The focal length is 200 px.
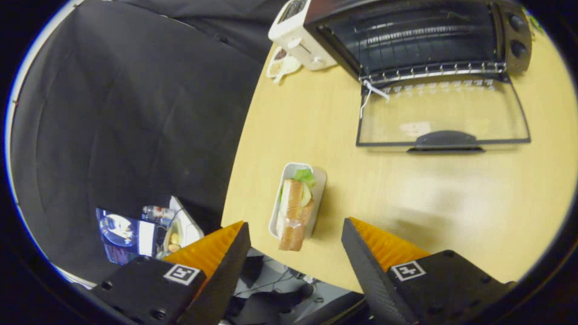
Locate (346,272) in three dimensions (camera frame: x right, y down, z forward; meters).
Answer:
(0.097, 0.223, 0.284)

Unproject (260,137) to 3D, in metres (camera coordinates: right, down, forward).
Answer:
(-0.079, -0.079, 0.533)

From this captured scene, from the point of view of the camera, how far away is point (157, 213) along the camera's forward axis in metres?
0.706

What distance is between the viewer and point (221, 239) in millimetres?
116

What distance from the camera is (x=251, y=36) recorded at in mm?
668

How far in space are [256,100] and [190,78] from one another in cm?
40.0

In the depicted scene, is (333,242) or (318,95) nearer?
(333,242)

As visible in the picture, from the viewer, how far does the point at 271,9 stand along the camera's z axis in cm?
50.3

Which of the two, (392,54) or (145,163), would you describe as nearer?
(392,54)

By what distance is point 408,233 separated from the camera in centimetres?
23.5

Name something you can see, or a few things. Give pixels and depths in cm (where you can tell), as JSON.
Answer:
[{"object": "white toaster", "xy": [297, 29], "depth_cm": 28.5}, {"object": "white tray", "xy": [319, 183], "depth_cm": 35.4}, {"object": "sandwich", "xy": [295, 210], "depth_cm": 28.1}, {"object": "oven", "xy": [417, 26]}]

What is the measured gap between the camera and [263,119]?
544 millimetres

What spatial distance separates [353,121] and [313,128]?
0.302ft

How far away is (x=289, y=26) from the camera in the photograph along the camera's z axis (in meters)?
0.295

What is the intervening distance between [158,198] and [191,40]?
33.68 inches

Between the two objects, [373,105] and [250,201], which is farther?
[250,201]

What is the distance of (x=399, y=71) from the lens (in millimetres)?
265

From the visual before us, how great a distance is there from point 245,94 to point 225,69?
0.570ft
